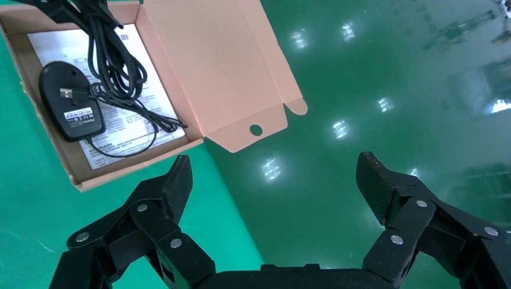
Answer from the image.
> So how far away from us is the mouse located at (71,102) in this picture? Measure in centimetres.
35.8
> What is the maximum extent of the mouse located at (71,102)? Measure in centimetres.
11.2
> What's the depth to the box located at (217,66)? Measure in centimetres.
44.0
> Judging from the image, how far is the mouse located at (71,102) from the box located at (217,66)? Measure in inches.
8.6
